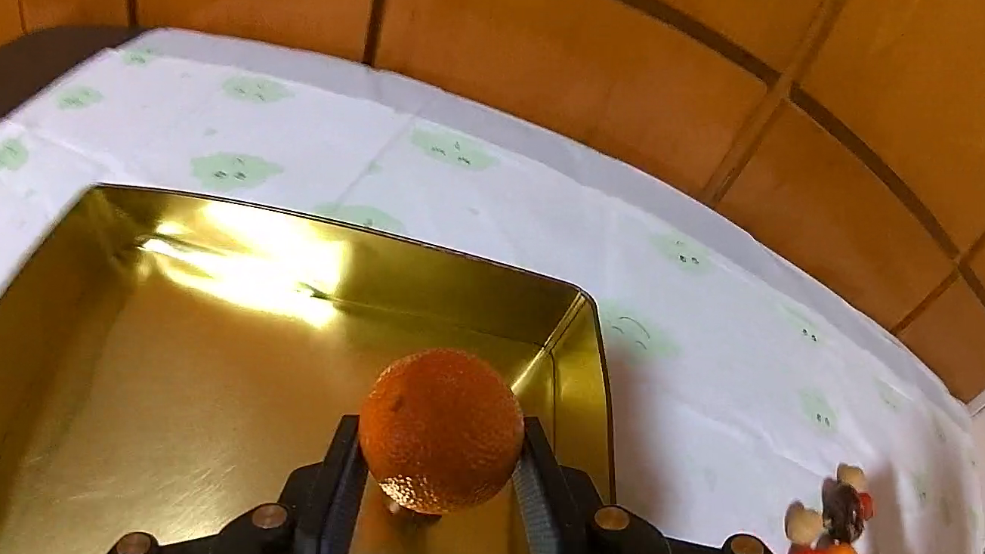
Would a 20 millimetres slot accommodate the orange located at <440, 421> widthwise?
No.
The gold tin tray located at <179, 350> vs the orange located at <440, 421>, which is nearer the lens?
The orange is closer.
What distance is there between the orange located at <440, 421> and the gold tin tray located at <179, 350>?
Close to 6.5 inches.
